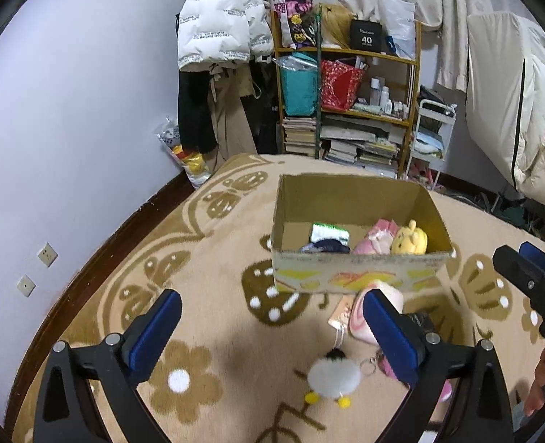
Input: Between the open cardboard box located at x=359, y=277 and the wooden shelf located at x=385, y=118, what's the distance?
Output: Best guess: 96cm.
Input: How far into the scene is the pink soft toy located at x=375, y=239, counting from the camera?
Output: That's 34cm.
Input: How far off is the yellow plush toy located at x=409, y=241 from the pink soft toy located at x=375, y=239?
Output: I'd say 7cm.
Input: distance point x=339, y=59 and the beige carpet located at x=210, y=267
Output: Straight line: 105cm.
